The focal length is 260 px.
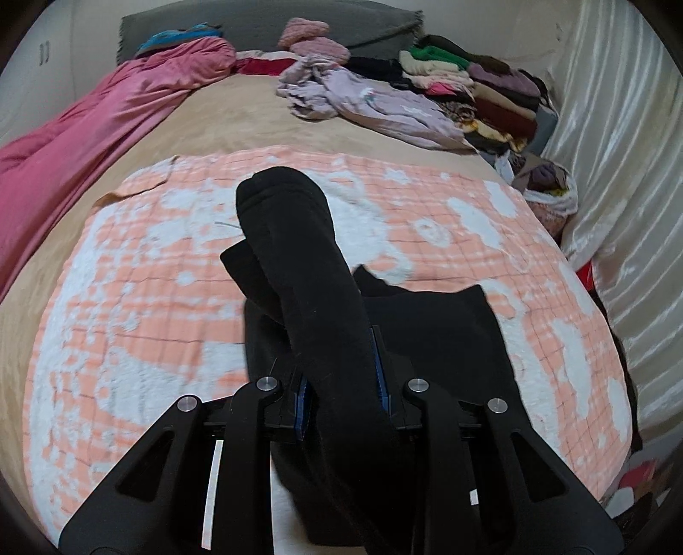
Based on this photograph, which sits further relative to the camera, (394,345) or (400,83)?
(400,83)

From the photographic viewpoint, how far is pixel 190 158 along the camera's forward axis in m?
0.437

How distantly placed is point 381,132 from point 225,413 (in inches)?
29.08

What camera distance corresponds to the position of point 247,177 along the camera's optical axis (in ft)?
1.341

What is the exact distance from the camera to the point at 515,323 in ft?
1.000

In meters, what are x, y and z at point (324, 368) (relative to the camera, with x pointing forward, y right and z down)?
(0.082, -0.006, 0.031)

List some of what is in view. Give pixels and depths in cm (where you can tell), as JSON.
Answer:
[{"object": "grey headboard", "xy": [255, 21]}, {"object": "shiny curtain", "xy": [631, 170]}, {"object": "small black garment", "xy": [307, 265]}, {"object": "orange-and-white blanket", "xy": [141, 299], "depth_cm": 23.5}, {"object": "pink duvet", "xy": [94, 115]}, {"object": "lilac garment", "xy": [376, 102], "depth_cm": 73.2}]

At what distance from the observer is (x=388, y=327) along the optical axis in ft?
0.803

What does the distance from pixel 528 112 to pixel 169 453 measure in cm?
200.2

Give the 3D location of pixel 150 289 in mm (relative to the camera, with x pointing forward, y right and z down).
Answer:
(245, -220, 20)

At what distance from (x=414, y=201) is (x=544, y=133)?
64.56 inches

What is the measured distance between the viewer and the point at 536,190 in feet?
3.648

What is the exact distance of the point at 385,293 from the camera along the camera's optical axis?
0.282 metres

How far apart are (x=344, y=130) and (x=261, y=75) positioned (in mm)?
911

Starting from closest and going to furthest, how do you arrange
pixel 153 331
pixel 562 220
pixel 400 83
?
pixel 153 331
pixel 562 220
pixel 400 83

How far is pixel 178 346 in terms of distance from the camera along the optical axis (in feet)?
0.708

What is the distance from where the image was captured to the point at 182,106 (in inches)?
26.24

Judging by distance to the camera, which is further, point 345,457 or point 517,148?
point 517,148
